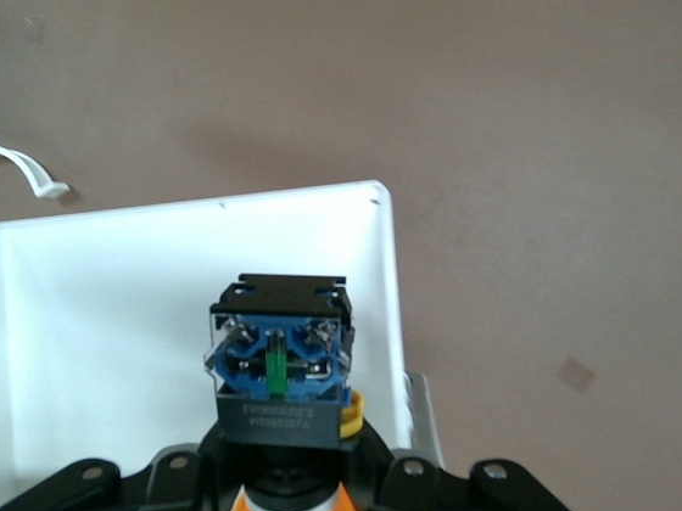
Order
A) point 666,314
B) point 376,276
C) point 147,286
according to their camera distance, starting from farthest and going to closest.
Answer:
point 666,314 > point 147,286 > point 376,276

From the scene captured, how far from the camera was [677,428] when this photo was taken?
1.450 feet

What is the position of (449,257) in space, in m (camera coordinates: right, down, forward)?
(0.108, 0.002, 0.470)

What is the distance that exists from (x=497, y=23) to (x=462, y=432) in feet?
1.33

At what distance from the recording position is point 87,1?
527mm

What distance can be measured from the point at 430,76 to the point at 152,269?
33.4 cm

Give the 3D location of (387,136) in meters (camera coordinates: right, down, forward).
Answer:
(0.047, -0.121, 0.480)

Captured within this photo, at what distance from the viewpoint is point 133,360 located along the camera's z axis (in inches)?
12.49

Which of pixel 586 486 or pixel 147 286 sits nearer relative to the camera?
pixel 147 286

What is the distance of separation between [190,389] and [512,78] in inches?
16.00

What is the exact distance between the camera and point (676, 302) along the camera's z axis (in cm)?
44.3

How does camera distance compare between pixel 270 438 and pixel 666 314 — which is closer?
pixel 270 438

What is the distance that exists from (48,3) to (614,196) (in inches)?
25.59

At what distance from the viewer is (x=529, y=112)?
462 mm

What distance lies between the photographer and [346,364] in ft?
0.39

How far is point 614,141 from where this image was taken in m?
0.45

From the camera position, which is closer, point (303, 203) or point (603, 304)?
point (303, 203)

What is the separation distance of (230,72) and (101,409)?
357 mm

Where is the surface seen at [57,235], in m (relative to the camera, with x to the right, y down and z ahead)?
(-0.187, -0.013, 0.305)

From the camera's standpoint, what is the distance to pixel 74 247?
0.30m

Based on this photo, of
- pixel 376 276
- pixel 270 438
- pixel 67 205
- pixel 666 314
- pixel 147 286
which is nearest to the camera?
pixel 270 438

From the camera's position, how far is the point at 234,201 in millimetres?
281

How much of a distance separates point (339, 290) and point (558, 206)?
39.2cm
